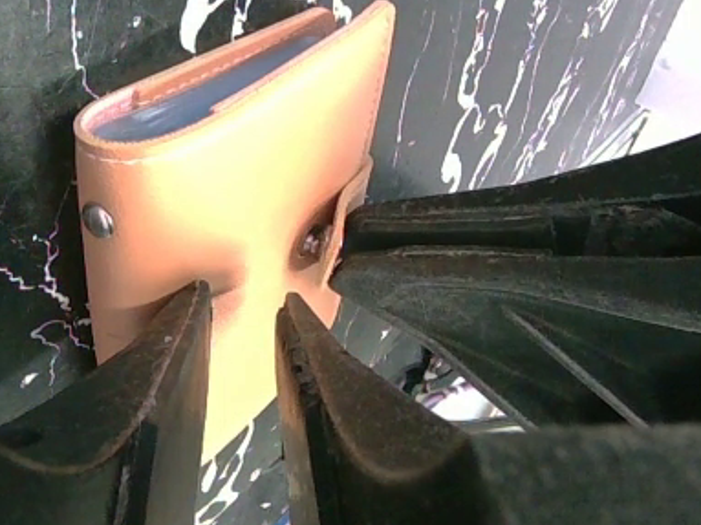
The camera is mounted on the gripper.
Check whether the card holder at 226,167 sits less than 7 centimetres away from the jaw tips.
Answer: Yep.
